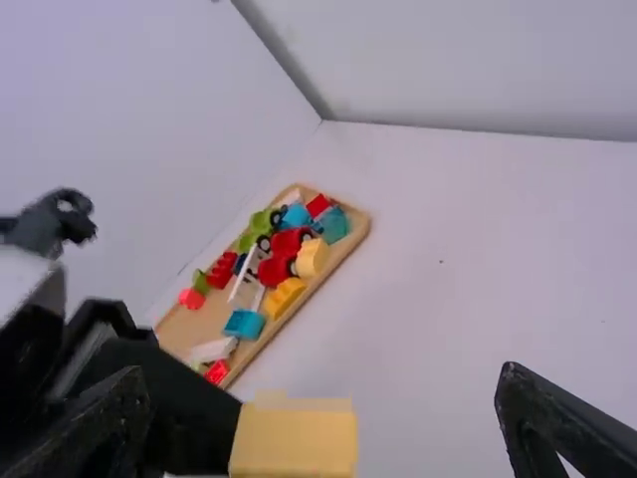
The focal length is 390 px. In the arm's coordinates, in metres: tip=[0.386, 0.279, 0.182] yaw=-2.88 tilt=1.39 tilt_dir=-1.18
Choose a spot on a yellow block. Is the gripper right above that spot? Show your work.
Yellow block: pixel (294, 438)
Going straight down, the gripper lands at: (361, 415)
Gap right in the image ≈ -0.017 m
Gap up in the image ≈ -0.004 m
Image right, in the arm's axes = (cos(yaw), sin(yaw)) = (cos(-2.88), sin(-2.88)) = (-0.966, -0.259)
Image up, in the arm's axes = (-sin(yaw), cos(yaw)) = (0.259, -0.966)
Move = gap right × image right + gap up × image up = -0.017 × (-0.966, -0.259) + (-0.004) × (0.259, -0.966) = (0.015, 0.008) m
New position = tip + move = (0.386, 0.279) + (0.015, 0.008) = (0.401, 0.287) m
Distance to move = √(0.015² + 0.008²) = 0.017 m
Lined up (within 0.02 m)? 0.017 < 0.02, so yes
